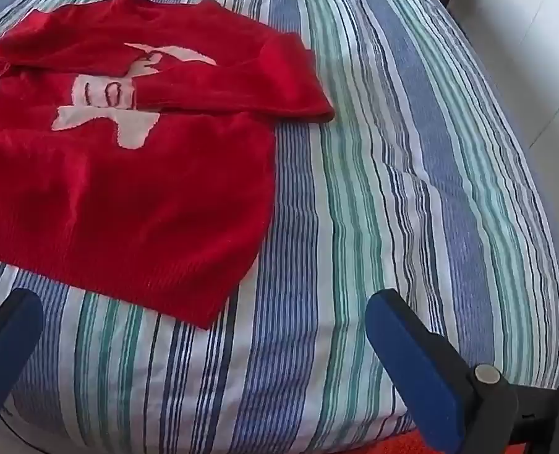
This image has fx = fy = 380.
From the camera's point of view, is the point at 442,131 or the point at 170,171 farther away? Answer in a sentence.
Comparing the point at 442,131 and the point at 170,171, the more distant object is the point at 442,131.

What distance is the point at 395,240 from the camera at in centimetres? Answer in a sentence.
The estimated depth of the point at 395,240 from the camera is 37.5 centimetres.

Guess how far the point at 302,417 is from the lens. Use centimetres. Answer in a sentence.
The camera sees the point at 302,417 at a depth of 29.4 centimetres.

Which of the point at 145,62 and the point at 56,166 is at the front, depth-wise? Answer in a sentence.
Comparing the point at 145,62 and the point at 56,166, the smaller distance from the camera belongs to the point at 56,166.

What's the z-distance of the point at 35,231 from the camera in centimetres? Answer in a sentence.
The z-distance from the camera to the point at 35,231 is 29.2 centimetres.

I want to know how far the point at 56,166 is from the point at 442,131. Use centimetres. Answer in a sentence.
In the real scene, the point at 56,166 and the point at 442,131 are separated by 47.2 centimetres, point to point.

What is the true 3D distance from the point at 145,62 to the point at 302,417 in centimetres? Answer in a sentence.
Going straight from the point at 145,62 to the point at 302,417 covers 43.6 centimetres.

